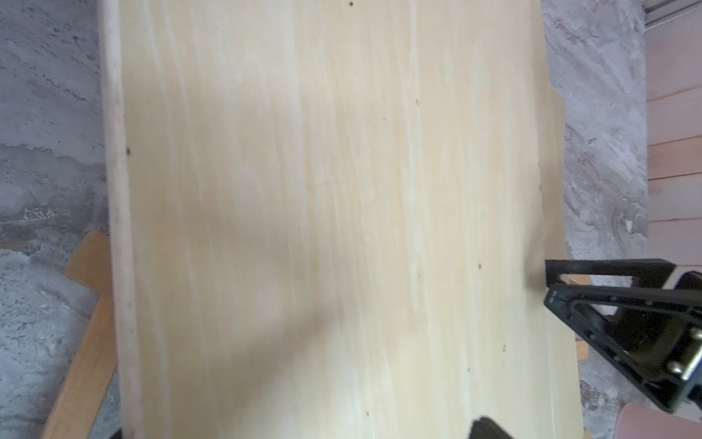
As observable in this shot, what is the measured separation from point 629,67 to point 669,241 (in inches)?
11.00

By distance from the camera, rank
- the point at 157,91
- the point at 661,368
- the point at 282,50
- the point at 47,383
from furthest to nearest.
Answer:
1. the point at 661,368
2. the point at 47,383
3. the point at 282,50
4. the point at 157,91

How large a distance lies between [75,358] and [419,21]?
0.218 metres

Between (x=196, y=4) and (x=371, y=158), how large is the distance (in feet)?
0.256

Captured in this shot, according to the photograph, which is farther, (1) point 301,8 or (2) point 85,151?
(2) point 85,151

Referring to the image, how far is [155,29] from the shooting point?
8.8cm

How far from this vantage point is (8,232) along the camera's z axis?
143 mm

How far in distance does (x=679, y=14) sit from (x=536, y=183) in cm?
58.8

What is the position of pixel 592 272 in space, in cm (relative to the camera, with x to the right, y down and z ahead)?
(17.0, 3.6, 27.0)

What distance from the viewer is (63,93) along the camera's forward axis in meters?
0.160

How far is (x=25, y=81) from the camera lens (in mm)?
152

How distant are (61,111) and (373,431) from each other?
0.202m

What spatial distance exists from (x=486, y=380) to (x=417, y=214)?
0.340 ft

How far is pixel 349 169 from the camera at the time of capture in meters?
0.135

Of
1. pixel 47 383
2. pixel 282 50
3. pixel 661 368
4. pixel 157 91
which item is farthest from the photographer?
pixel 661 368

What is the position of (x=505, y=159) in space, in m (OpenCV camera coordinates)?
(0.098, -0.036, 0.242)

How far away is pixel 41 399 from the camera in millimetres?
145

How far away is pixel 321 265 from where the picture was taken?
4.82 inches

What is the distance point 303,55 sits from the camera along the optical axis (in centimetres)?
12.4

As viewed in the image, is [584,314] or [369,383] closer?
[369,383]

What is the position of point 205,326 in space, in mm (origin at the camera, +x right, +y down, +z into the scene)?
(-40, 28, 89)

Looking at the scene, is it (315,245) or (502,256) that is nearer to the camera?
(315,245)

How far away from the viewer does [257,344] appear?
0.331ft
